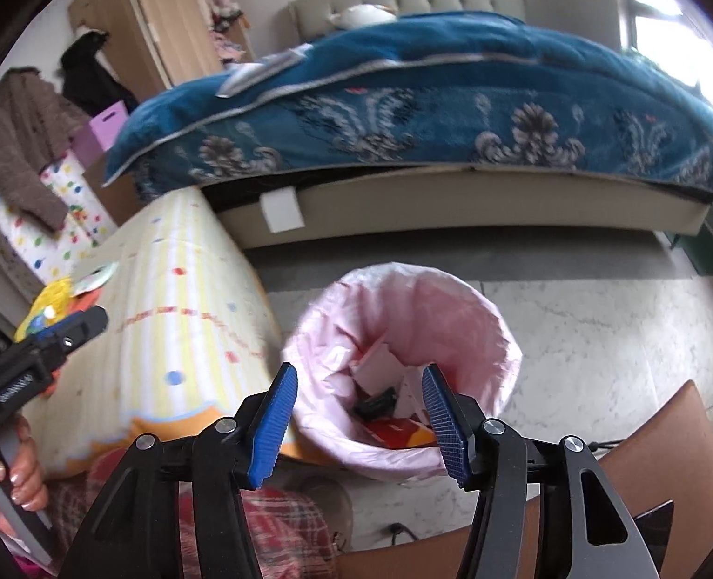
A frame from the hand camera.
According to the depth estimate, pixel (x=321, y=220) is 24.7 inches from the camera.
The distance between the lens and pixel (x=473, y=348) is 14.1 inches.
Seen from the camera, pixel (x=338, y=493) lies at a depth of 16.5 inches.
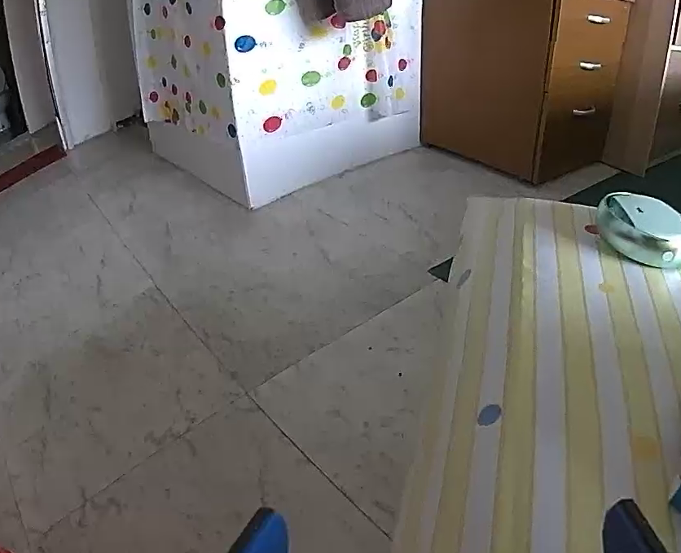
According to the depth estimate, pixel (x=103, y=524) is 24.2 inches from the camera.
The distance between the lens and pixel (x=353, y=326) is 35.3 inches.
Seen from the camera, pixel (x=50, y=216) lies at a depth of 62.9 inches.
